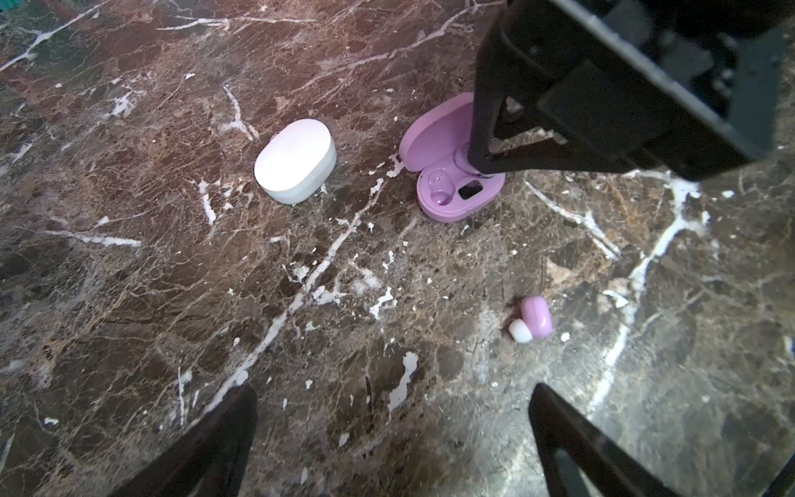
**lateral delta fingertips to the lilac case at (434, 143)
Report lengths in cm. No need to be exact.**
3cm to the right.

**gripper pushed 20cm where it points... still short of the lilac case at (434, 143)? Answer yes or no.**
No.

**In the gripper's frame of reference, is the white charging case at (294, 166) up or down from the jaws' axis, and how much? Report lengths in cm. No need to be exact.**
4cm up.

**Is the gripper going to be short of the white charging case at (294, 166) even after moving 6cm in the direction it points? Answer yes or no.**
Yes.

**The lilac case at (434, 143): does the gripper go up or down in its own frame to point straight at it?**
Up.

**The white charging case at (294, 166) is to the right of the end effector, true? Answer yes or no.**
No.

